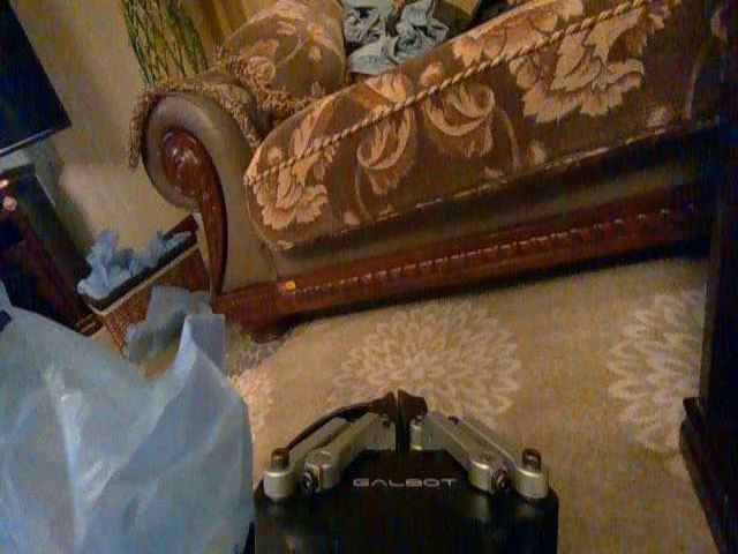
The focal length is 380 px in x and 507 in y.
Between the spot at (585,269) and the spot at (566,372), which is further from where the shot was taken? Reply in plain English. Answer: The spot at (585,269) sits farther back.
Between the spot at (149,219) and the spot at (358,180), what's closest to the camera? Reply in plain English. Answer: The spot at (358,180) is nearer the lens.
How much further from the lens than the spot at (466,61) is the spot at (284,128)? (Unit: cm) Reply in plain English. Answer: By about 19.8 cm.
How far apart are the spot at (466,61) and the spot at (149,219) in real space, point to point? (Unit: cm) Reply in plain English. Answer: About 215.2 cm apart.
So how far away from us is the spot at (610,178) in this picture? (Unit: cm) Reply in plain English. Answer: 75.5 cm or so.
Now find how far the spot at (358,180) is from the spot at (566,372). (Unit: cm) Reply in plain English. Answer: Straight line: 51.8 cm.
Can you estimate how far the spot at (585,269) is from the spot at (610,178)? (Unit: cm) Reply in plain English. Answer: My estimate is 21.2 cm.
